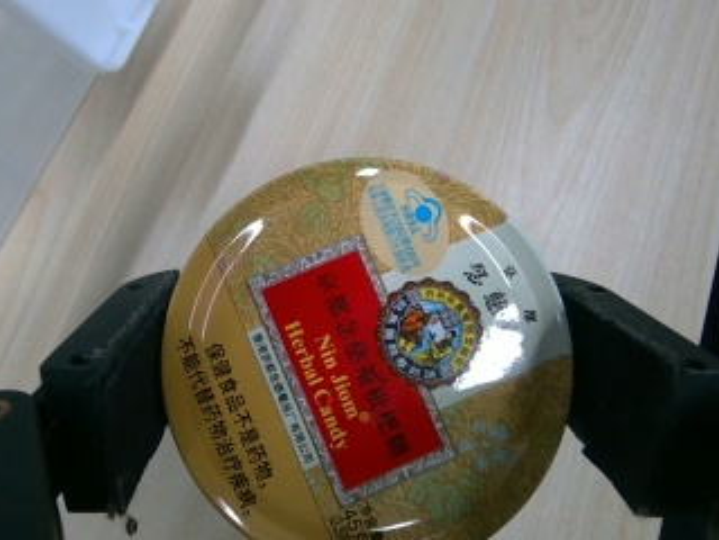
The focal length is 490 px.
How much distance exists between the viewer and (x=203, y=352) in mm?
76

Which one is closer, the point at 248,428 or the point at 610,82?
the point at 248,428

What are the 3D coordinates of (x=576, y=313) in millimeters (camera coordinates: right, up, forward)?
(38, -8, 89)

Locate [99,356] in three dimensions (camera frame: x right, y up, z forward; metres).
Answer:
(-0.036, -0.012, 0.064)

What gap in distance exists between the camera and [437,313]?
0.261ft

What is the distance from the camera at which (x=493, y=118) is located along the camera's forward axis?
0.191 meters

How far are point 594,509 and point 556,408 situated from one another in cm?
11.3

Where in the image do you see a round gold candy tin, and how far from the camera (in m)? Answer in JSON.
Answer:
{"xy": [367, 347], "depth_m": 0.078}

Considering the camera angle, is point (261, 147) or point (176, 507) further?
point (261, 147)

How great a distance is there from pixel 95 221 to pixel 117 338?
0.116 metres

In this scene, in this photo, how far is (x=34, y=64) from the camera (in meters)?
0.174

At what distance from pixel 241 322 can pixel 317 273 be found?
1.5cm

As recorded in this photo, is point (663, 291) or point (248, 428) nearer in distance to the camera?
point (248, 428)

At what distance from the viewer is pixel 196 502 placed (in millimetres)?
152

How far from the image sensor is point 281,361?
0.252 ft

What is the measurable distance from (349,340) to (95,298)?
0.121 metres

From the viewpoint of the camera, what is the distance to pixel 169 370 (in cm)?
7.7

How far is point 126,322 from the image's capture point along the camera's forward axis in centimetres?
7.3
